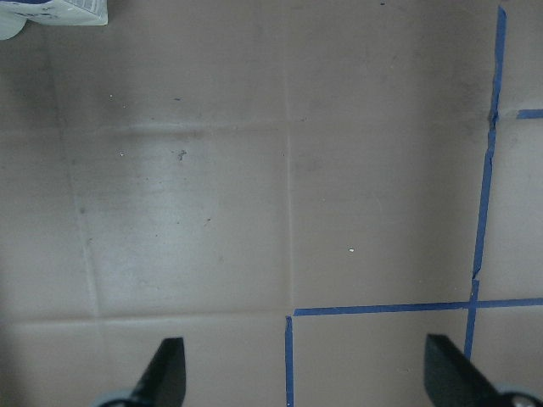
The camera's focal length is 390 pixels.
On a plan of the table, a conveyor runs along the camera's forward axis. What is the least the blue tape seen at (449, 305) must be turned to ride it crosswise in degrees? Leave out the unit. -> 2
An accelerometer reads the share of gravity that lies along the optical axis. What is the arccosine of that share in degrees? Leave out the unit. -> 16
